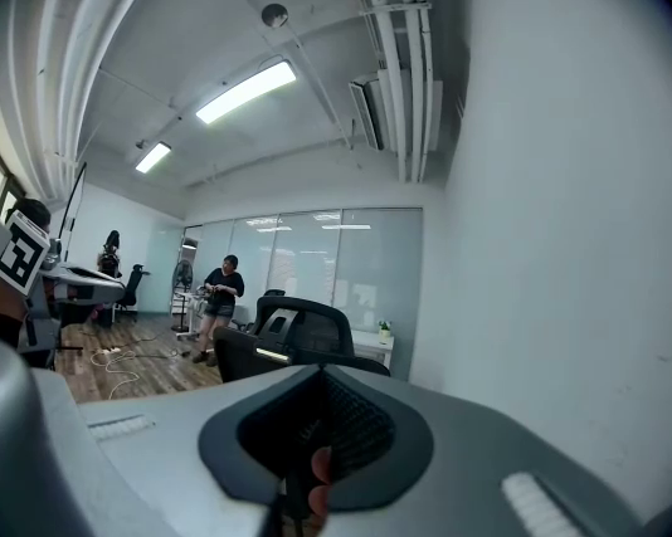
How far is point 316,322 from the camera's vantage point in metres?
0.545

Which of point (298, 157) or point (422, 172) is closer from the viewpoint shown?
point (422, 172)

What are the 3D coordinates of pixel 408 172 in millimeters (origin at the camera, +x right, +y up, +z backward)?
(1005, 1320, -2426)

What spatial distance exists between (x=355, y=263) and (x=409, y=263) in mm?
689

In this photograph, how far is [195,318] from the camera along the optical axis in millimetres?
2950

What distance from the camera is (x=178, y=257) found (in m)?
4.031

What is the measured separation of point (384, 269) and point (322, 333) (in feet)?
6.401

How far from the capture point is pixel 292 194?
9.977 feet

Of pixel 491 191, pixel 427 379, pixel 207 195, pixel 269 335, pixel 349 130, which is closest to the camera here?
pixel 269 335

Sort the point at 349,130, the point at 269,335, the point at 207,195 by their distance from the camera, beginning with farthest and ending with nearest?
the point at 207,195 → the point at 349,130 → the point at 269,335

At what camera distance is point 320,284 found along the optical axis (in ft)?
8.642

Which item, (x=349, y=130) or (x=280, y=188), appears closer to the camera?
(x=349, y=130)

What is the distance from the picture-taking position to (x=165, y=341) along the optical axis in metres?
2.376

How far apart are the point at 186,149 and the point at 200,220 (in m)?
1.715

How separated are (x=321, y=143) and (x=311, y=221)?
1.380 meters

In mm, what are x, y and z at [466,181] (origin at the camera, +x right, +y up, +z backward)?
(1111, 740, -1392)

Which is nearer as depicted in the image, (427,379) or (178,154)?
(427,379)

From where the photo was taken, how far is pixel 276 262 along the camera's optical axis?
9.672 feet

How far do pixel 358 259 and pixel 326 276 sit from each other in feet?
1.599

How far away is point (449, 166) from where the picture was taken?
1932 mm

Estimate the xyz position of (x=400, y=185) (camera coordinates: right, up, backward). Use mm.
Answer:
(894, 1140, -2465)

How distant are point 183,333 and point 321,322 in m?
3.569

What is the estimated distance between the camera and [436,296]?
209.0cm
